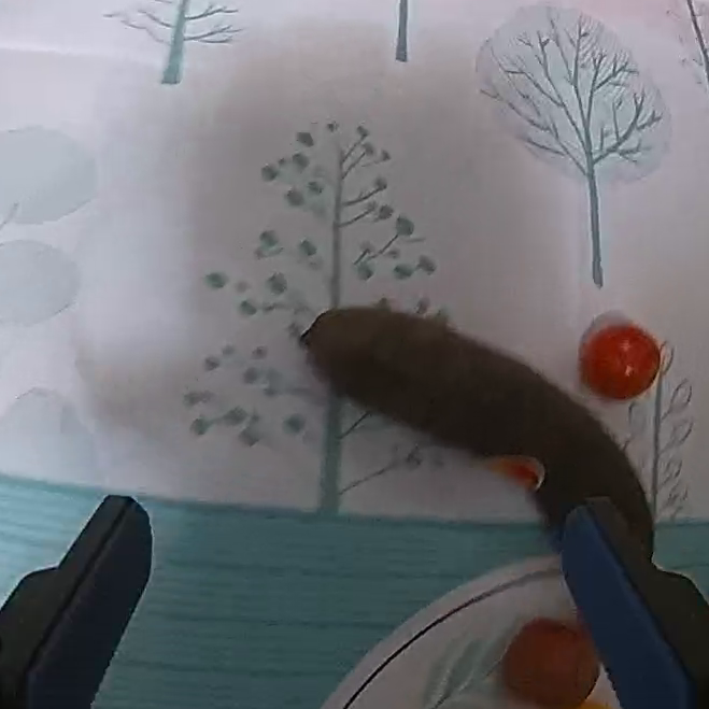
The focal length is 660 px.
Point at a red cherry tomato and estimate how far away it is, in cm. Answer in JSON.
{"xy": [619, 357], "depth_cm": 21.2}
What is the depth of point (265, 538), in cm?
19.1
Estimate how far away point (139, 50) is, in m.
0.205
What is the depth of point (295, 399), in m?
0.201
